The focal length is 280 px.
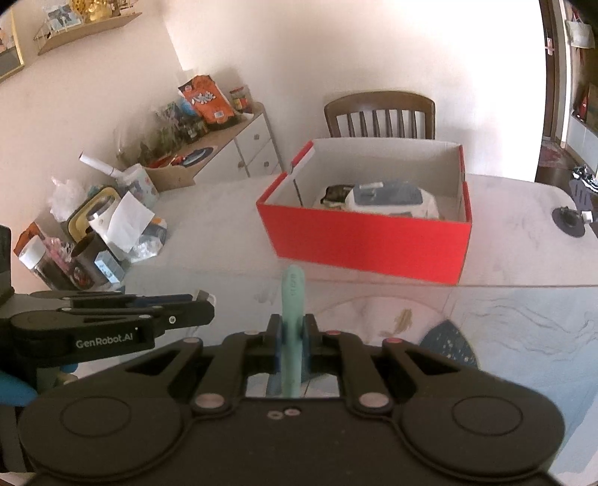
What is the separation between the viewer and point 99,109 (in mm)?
700

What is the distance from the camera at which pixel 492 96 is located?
2.510 feet

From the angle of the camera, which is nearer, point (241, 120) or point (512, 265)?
point (512, 265)

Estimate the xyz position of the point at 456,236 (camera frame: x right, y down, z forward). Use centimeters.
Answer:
(17.9, -2.0, 26.8)

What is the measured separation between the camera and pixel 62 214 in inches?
21.18

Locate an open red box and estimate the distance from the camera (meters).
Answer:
[367,240], 0.333 meters

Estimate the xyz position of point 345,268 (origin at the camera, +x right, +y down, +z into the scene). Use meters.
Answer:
(0.075, 0.019, 0.398)

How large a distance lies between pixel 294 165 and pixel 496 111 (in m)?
1.01

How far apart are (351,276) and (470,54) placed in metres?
1.03

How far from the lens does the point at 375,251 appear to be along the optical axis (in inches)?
13.51

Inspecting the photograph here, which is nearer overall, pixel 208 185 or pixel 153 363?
pixel 153 363

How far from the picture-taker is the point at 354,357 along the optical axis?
3.05 inches

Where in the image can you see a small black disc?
(569, 221)

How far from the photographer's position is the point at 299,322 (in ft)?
0.39

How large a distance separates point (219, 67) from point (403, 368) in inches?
53.48

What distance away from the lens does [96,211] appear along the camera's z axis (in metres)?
0.53

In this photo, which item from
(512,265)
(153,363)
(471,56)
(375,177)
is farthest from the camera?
(471,56)

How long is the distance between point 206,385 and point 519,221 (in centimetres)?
51.4

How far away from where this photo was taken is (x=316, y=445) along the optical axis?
0.142 feet
